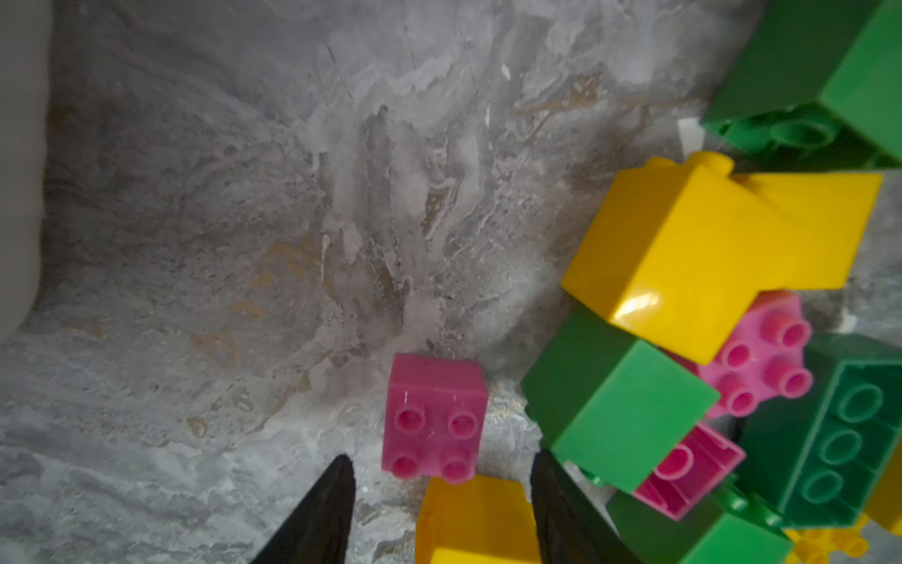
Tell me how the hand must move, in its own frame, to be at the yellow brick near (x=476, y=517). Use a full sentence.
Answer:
Move 14 millimeters to the right, 32 millimeters down and 6 millimeters forward.
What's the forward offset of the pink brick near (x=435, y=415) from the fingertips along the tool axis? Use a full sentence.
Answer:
To be level with the pink brick near (x=435, y=415), the gripper must still advance 11 millimeters.
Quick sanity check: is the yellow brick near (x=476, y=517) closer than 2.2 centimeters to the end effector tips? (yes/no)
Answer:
no
